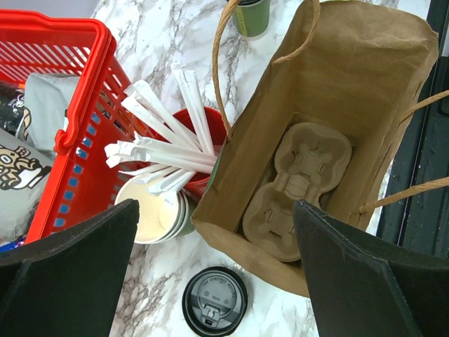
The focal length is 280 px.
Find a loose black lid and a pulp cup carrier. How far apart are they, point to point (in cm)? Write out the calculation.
Loose black lid: at (215, 300), depth: about 40.1 cm
Pulp cup carrier: at (298, 179), depth: about 41.8 cm
Offset in the image plane: about 21.8 cm
Depth offset = 41.8 - 40.1 = 1.7 cm
Straight-line distance = sqrt(offset in the image plane^2 + depth offset^2) = sqrt(21.8^2 + 1.7^2) = 21.9 cm
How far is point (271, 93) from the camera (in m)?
0.277
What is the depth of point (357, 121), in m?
0.365
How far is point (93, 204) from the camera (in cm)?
35.6
